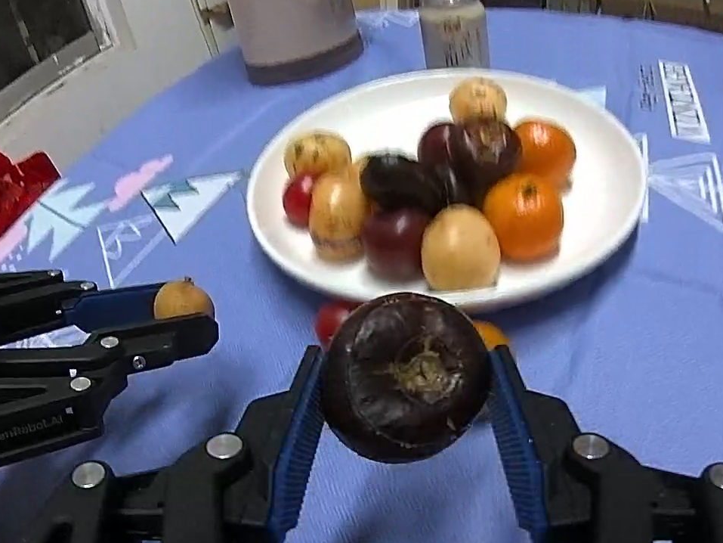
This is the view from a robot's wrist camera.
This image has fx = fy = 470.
If the camera faces along -z, as in OpenGL, which would have the larger z coordinate, the orange round fruit at x=523, y=208 or the dark fruit at x=406, y=379?
The dark fruit
In a depth image where larger numbers mean farther from the camera, which would have the smaller value, the orange round fruit at x=523, y=208 or the dark fruit at x=406, y=379?
The dark fruit
To approach the dark fruit at x=406, y=379 from the side away from the orange round fruit at x=523, y=208, do I come in from the left or right, in the camera view?
Left
Which way do you tap the dark fruit at x=406, y=379, right or left in this view, to open the gap between it and the orange round fruit at x=523, y=208?
Left
